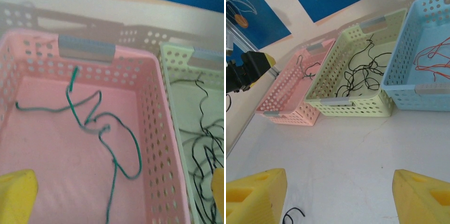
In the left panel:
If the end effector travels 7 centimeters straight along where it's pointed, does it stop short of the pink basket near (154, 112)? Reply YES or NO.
YES
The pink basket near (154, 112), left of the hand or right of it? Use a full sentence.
The pink basket near (154, 112) is positioned to the gripper's right.
